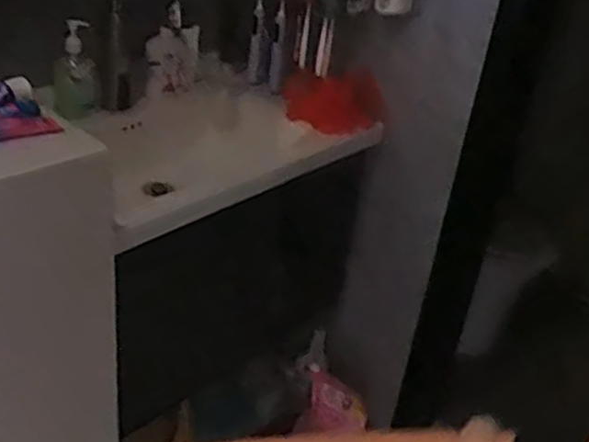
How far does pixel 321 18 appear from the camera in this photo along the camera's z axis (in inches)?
56.97

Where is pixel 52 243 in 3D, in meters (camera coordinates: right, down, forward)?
(-0.331, 0.030, 0.970)

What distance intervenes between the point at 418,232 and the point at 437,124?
0.355m

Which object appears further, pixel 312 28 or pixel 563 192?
pixel 563 192

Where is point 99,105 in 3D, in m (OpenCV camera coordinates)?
(-0.428, -0.254, 1.549)

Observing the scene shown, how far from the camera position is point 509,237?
188.1cm

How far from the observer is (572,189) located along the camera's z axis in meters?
1.929

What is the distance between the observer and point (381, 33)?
59.36 inches

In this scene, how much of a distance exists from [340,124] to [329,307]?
1.852 feet

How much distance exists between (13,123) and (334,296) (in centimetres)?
118.6

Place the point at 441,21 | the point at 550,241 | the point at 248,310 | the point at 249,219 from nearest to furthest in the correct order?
the point at 441,21, the point at 249,219, the point at 248,310, the point at 550,241

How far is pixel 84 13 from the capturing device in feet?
4.403

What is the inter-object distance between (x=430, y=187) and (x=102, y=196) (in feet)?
3.170

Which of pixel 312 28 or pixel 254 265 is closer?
pixel 312 28

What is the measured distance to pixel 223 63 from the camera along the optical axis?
1581mm

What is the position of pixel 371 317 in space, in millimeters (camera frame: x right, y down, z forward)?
(223, 278, 2044)

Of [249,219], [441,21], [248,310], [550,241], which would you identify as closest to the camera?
[441,21]

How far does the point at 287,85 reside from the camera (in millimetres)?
1559

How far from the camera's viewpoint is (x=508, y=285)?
6.760 ft

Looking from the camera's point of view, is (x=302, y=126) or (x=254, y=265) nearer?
(x=302, y=126)

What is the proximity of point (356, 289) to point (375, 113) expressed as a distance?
23.77 inches

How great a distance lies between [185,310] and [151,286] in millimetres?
126

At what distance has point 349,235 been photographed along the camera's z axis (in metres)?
1.807
